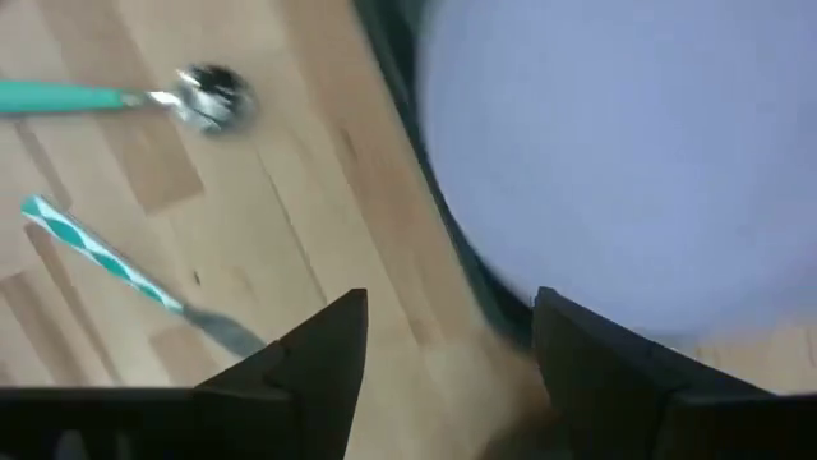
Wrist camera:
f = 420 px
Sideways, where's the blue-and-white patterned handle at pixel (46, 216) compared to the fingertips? Left: 9.4 inches.
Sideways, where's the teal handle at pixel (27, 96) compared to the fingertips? Left: 9.3 inches.
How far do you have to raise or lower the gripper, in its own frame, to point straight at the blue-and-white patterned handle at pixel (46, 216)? Down: 1.0 inches.
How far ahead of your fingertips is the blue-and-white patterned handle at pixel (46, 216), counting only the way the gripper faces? 5.9 inches.
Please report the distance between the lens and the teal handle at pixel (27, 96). 9.5 inches.
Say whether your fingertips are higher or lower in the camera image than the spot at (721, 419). Higher.
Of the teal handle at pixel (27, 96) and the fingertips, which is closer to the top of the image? The teal handle at pixel (27, 96).
